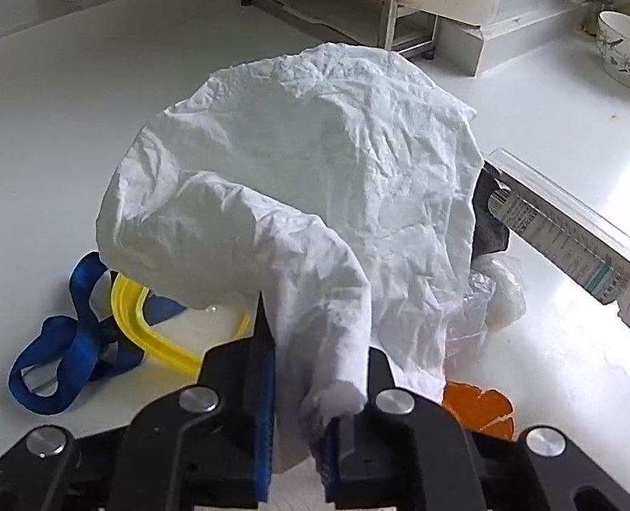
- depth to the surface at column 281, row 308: 0.101 meters
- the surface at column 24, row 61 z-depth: 0.375 meters
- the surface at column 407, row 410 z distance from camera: 0.081 meters
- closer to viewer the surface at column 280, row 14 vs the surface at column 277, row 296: The surface at column 277, row 296
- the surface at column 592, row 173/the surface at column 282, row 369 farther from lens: The surface at column 592, row 173
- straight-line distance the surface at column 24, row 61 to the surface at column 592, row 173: 0.510 meters
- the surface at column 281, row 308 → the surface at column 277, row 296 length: 0.003 meters
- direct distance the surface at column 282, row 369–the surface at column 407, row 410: 0.030 meters
